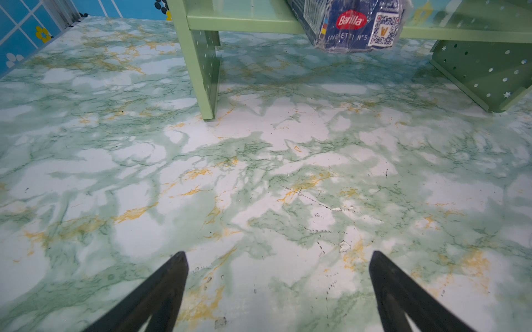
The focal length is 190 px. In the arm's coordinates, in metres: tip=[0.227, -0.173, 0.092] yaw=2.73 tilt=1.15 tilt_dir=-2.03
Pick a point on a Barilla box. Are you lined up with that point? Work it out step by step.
Barilla box: at (344, 25)
Spot straight below the gripper: (265, 284)
Gap right in the picture: about 0.043 m
Gap up in the picture: about 0.127 m
Picture right, in the arm's axes = (cos(yaw), sin(yaw)) = (cos(2.73), sin(2.73)) = (-0.916, 0.400)
Picture up, in the arm's axes = (-sin(yaw), cos(yaw)) = (-0.400, -0.916)
Move = gap right * picture right + gap up * picture up = 0.043 * (-0.916, 0.400) + 0.127 * (-0.400, -0.916) = (-0.090, -0.099) m
Goal = tip + move = (0.227, -0.173) + (-0.090, -0.099) = (0.137, -0.272) m
Distance to move = sqrt((-0.090)^2 + (-0.099)^2) = 0.134 m
Lined up (within 0.02 m)? 0.134 >= 0.02, so no
